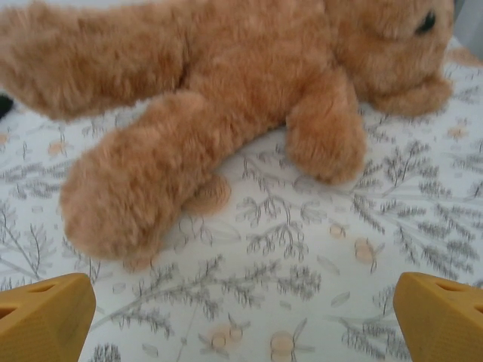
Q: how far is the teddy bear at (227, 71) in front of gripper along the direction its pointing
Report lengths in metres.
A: About 0.129 metres
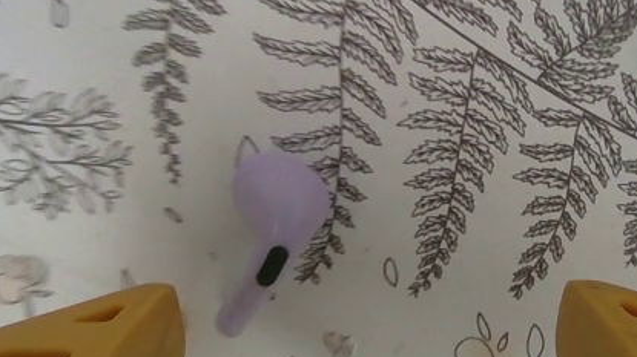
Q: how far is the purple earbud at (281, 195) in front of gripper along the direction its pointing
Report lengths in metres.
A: About 0.016 metres
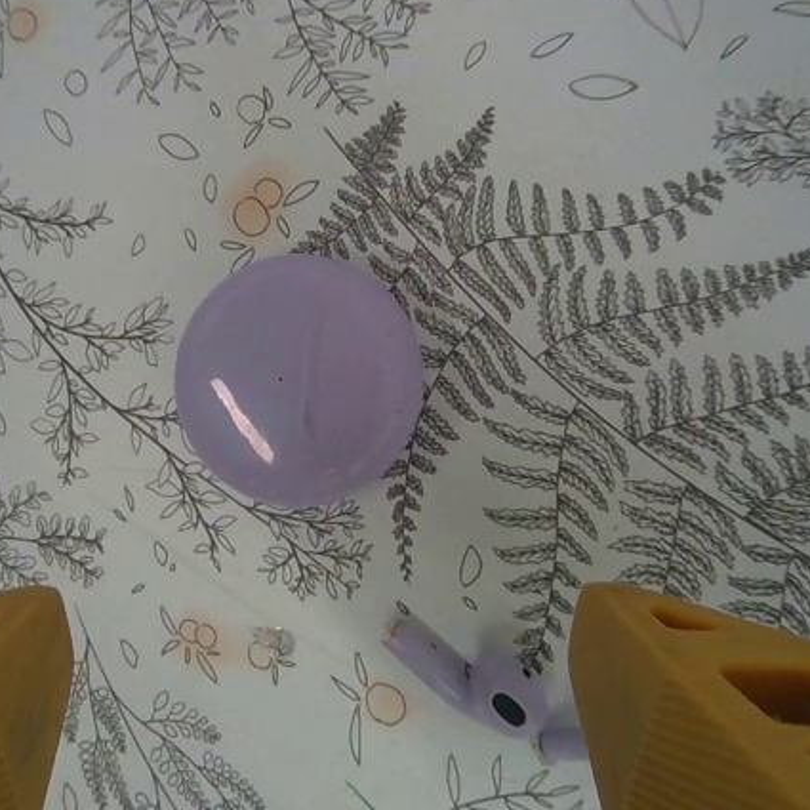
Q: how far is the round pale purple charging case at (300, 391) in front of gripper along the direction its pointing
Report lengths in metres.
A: About 0.052 metres
